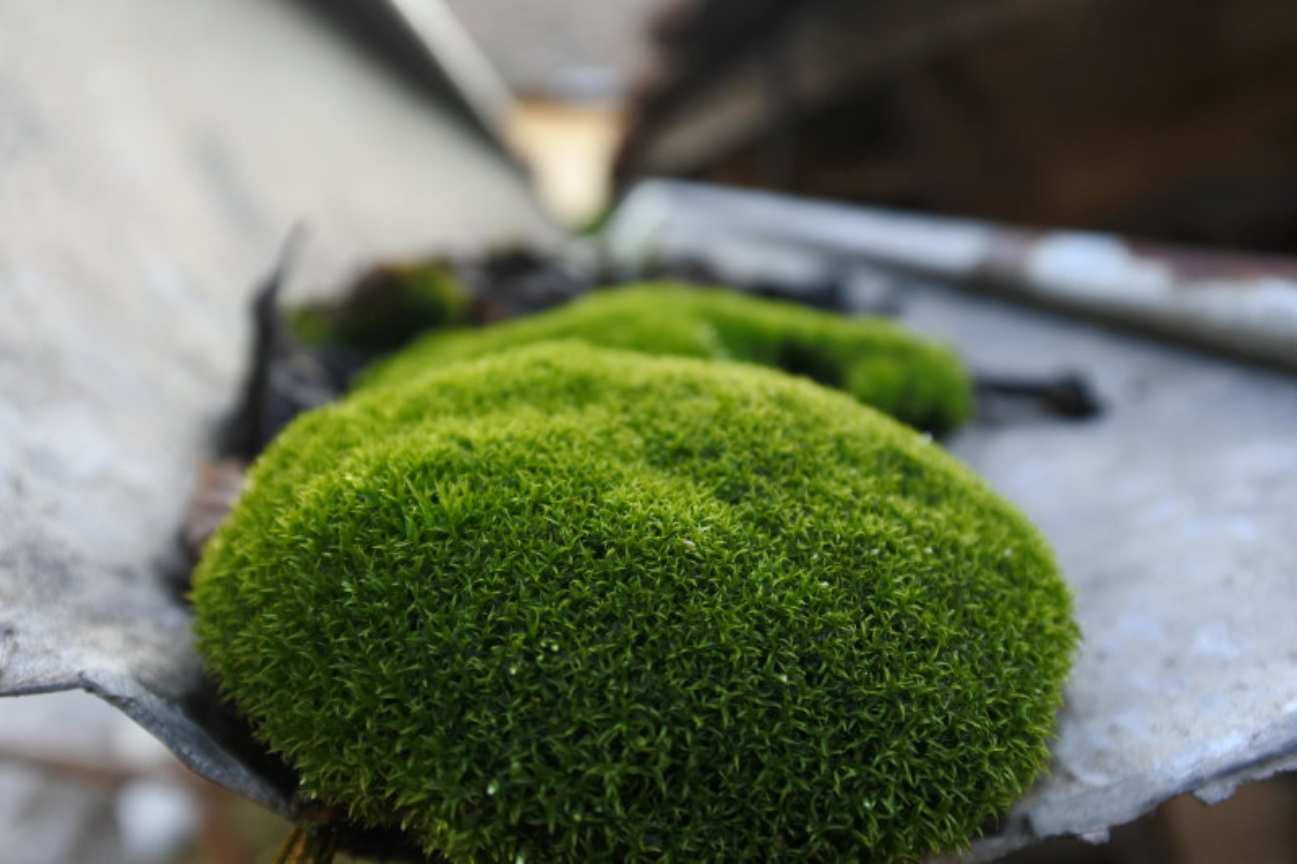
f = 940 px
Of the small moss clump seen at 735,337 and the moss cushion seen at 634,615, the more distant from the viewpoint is the small moss clump.
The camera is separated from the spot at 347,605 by 77 millimetres.
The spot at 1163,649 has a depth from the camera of 92 millimetres.
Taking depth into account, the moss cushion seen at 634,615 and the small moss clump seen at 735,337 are 65 millimetres apart.
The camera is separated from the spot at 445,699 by 73 millimetres.
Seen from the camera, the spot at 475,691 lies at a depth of 73 millimetres.
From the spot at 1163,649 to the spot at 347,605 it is 77 millimetres.
